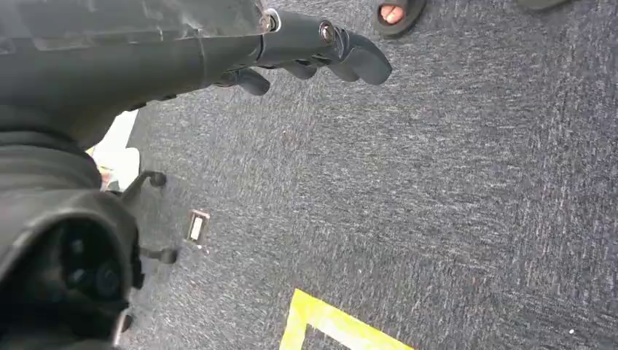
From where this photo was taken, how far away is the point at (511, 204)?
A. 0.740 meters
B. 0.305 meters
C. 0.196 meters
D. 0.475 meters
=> D.
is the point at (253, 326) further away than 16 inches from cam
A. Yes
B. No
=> A.
